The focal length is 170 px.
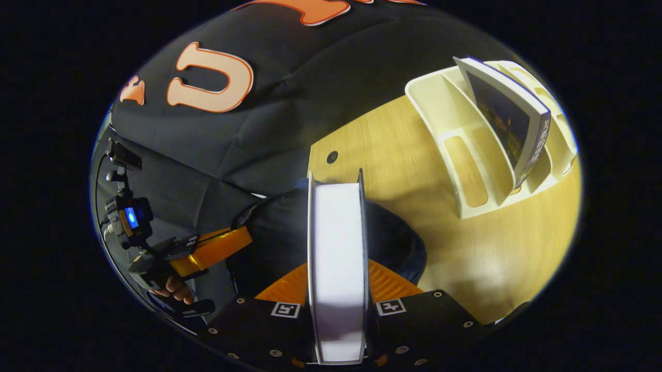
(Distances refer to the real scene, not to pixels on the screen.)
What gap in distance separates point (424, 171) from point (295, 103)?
1.402 ft

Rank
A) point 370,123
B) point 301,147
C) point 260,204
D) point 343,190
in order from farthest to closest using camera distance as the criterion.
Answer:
point 301,147, point 370,123, point 260,204, point 343,190

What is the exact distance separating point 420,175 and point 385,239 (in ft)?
0.61

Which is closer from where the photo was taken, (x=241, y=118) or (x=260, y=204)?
(x=260, y=204)

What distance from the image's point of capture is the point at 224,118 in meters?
0.43

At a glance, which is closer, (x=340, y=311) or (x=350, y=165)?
(x=340, y=311)

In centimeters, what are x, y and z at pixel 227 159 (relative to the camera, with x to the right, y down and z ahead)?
(-44.8, -14.9, 60.9)

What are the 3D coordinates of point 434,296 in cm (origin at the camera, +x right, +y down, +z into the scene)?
(5.8, 6.8, 6.1)

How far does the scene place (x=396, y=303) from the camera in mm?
64

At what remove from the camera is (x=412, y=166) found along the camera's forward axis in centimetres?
36.9

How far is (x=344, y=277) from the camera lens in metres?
0.10

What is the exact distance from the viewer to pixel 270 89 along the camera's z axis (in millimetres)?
364

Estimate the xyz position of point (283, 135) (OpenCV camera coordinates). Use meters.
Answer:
(-0.190, -0.241, 0.602)

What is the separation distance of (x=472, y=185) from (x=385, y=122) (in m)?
0.34

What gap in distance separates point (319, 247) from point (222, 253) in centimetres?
11.8

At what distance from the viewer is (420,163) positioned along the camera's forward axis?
35.6 cm

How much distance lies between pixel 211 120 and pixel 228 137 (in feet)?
0.36

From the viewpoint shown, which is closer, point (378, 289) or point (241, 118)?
point (378, 289)

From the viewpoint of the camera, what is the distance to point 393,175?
400 millimetres

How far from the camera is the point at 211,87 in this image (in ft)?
0.92

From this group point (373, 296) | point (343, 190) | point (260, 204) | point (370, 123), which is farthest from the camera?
point (370, 123)

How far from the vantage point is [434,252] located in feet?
0.94

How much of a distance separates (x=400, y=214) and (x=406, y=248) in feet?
0.31
